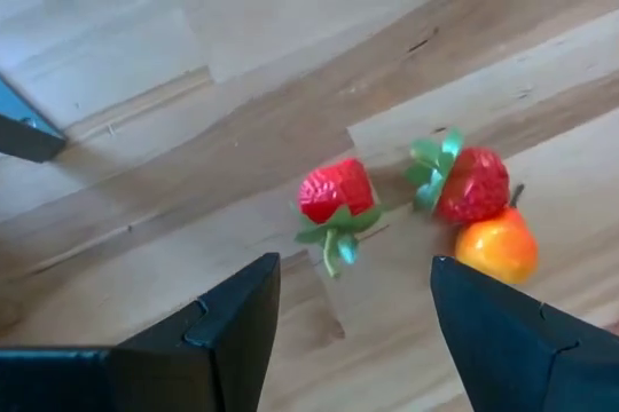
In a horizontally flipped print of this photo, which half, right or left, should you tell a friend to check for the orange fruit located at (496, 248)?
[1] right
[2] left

2

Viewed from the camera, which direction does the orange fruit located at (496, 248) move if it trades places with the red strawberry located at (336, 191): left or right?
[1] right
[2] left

2

